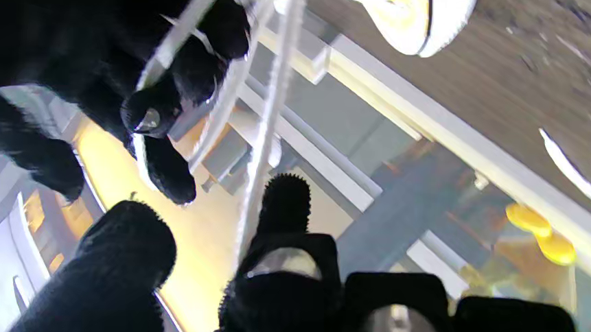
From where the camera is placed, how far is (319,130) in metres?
0.570

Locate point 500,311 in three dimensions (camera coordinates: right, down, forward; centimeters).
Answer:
(3.8, 2.7, 6.4)

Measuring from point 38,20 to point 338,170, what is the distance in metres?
0.411

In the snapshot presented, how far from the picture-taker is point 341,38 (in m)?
0.595

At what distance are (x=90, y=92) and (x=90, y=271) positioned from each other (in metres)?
0.154

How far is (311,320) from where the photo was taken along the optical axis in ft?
0.213

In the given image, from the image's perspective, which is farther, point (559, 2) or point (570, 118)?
point (570, 118)

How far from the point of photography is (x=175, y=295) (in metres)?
0.559

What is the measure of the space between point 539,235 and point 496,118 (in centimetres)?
15.0

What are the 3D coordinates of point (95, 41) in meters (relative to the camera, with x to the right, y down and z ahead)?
(-0.089, -0.055, 0.178)

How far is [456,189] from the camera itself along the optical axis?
1.496 ft

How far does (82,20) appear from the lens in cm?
17.1

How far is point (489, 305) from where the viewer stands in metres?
0.066

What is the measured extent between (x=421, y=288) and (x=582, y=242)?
0.416 meters

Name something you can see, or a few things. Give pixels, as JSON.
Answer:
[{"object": "lace", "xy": [270, 108]}]

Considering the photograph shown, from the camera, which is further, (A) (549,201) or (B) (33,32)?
(A) (549,201)

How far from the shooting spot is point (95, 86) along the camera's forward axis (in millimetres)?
194

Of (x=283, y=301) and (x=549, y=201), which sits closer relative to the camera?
(x=283, y=301)
